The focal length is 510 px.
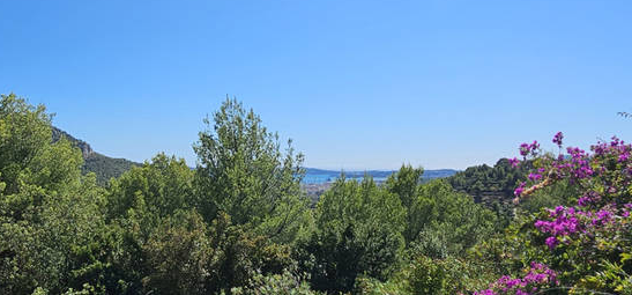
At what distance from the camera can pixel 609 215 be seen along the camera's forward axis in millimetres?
3894

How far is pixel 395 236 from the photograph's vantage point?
42.4 ft

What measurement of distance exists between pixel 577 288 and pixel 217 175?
34.9 ft

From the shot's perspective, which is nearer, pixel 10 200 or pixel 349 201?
pixel 10 200

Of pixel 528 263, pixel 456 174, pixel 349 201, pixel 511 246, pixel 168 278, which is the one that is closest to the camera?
pixel 528 263

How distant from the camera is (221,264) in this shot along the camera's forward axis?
32.0 feet

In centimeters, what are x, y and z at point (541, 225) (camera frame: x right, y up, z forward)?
(163, -57, 412)

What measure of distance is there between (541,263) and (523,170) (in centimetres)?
178

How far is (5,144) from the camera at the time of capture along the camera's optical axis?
17376 mm

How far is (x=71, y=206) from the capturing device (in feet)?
48.4

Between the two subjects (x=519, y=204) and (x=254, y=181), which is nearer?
(x=519, y=204)

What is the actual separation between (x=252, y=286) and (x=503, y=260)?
5070 millimetres

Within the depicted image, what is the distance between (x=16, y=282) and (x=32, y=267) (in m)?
0.42

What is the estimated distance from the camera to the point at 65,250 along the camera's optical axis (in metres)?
11.3

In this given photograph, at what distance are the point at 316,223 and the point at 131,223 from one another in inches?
245

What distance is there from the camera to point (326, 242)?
11960 mm

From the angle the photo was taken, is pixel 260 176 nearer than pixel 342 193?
Yes

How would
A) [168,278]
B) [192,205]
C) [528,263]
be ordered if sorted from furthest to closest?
[192,205] > [168,278] > [528,263]

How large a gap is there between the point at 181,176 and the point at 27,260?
20.5ft

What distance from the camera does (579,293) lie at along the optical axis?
129 inches

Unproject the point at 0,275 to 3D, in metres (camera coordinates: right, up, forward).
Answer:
(-6.84, -2.77, 10.10)

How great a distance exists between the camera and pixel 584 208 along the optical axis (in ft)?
15.1

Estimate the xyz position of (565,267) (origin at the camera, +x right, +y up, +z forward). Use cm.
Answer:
(167, -83, 385)
